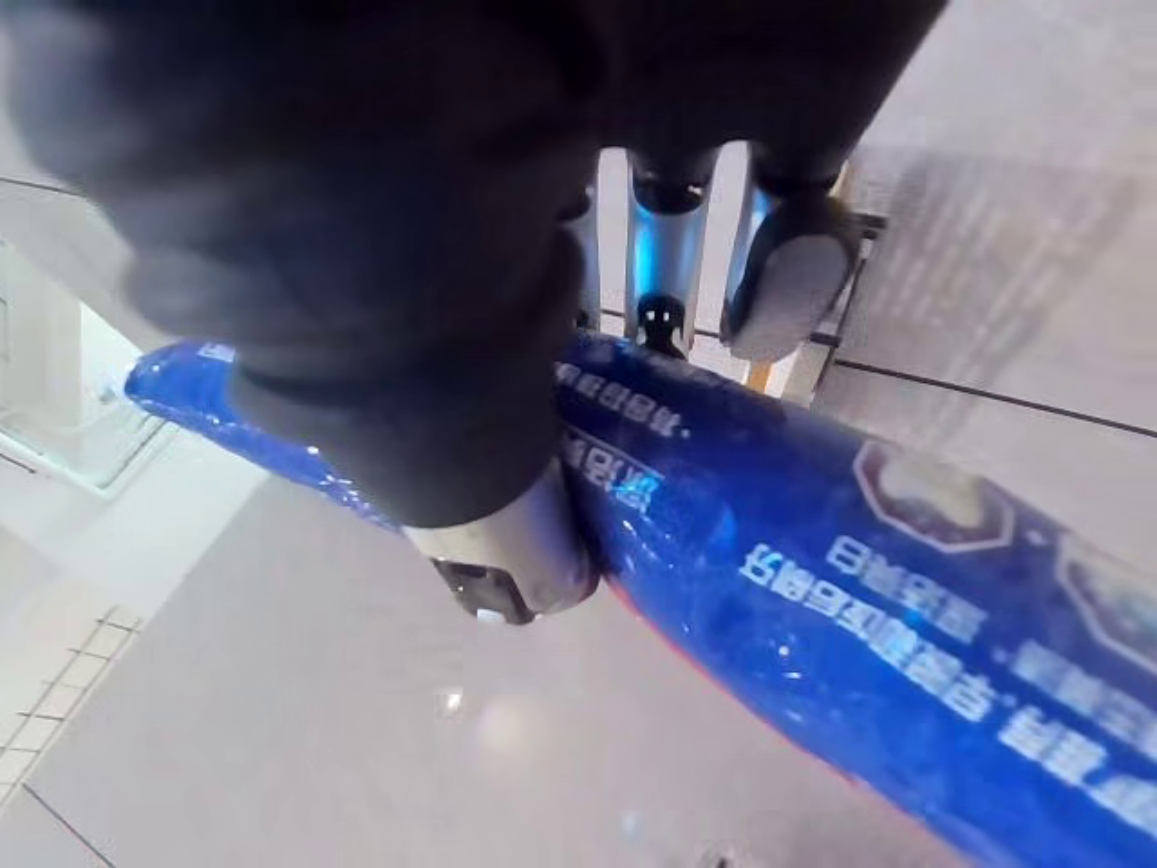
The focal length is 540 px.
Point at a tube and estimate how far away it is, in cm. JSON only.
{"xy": [850, 541], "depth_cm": 7.9}
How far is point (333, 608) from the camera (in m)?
0.949
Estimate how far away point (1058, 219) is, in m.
0.314
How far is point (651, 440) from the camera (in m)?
0.094
